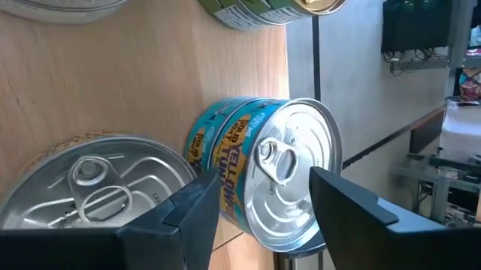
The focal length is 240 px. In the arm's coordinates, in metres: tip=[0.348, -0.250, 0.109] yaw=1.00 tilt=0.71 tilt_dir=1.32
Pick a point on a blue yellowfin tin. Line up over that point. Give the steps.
Blue yellowfin tin: at (259, 180)
Where the gripper would land: (255, 171)
Error right in the image ≈ 0.003 m
Error up in the image ≈ -0.005 m
Image right, in the arm's axes = (cos(yaw), sin(yaw)) = (cos(1.00), sin(1.00)) = (0.540, 0.841)
Image up, in the arm's axes = (-sin(yaw), cos(yaw)) = (-0.841, 0.540)
Move = error right × image right + error up × image up = 0.003 × (0.540, 0.841) + (-0.005) × (-0.841, 0.540) = (0.006, 0.000) m
Target = tip + move = (0.348, -0.250) + (0.006, 0.000) = (0.354, -0.250) m
Distance to move = √(0.006² + 0.000²) = 0.006 m
Lined up before the move (within 0.02 m)? 0.006 < 0.02, so yes
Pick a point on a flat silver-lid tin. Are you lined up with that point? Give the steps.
Flat silver-lid tin: at (94, 188)
Where the gripper would land: (255, 171)
Error right in the image ≈ -0.063 m
Error up in the image ≈ -0.002 m
Image right, in the arm's axes = (cos(yaw), sin(yaw)) = (cos(1.00), sin(1.00)) = (0.540, 0.841)
Image up, in the arm's axes = (-sin(yaw), cos(yaw)) = (-0.841, 0.540)
Move = error right × image right + error up × image up = -0.063 × (0.540, 0.841) + (-0.002) × (-0.841, 0.540) = (-0.032, -0.054) m
Target = tip + move = (0.348, -0.250) + (-0.032, -0.054) = (0.316, -0.304) m
Distance to move = √((-0.032)² + (-0.054)²) = 0.063 m
Lined up (within 0.02 m)? 0.063 ≥ 0.02, so no
